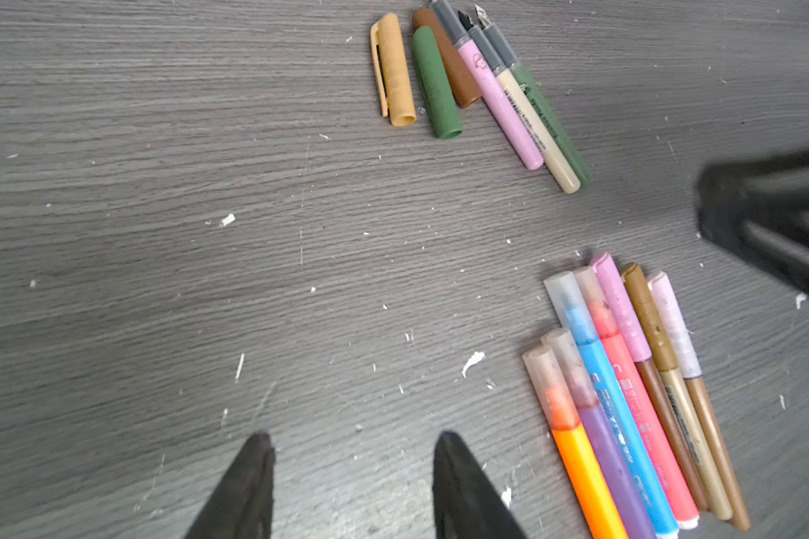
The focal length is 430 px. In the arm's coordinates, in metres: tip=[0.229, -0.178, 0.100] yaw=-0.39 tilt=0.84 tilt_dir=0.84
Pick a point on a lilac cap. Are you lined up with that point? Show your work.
Lilac cap: pixel (602, 264)
Spot straight below the gripper: (267, 417)
Gap right in the image ≈ 0.186 m
Gap up in the image ≈ 0.068 m
Image right, in the arm's axes = (cos(yaw), sin(yaw)) = (cos(-0.39), sin(-0.39)) = (0.925, -0.380)
Image up, in the arm's axes = (-sin(yaw), cos(yaw)) = (0.380, 0.925)
Move = gap right * image right + gap up * image up = 0.186 * (0.925, -0.380) + 0.068 * (0.380, 0.925) = (0.198, -0.008) m
New position = tip + move = (0.229, -0.178) + (0.198, -0.008) = (0.427, -0.186) m
Length of the move = sqrt(0.198^2 + (-0.008)^2) = 0.198 m
Lined up (within 0.02 m)? 0.198 >= 0.02, so no
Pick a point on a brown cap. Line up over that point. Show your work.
Brown cap: pixel (461, 79)
Spot straight below the gripper: (267, 417)
Gap right in the image ≈ 0.099 m
Gap up in the image ≈ 0.163 m
Image right, in the arm's axes = (cos(yaw), sin(yaw)) = (cos(-0.39), sin(-0.39)) = (0.925, -0.380)
Image up, in the arm's axes = (-sin(yaw), cos(yaw)) = (0.380, 0.925)
Move = gap right * image right + gap up * image up = 0.099 * (0.925, -0.380) + 0.163 * (0.380, 0.925) = (0.154, 0.113) m
New position = tip + move = (0.229, -0.178) + (0.154, 0.113) = (0.383, -0.065) m
Length of the move = sqrt(0.154^2 + 0.113^2) = 0.191 m
Lined up before the move (within 0.02 m)? 0.191 >= 0.02, so no
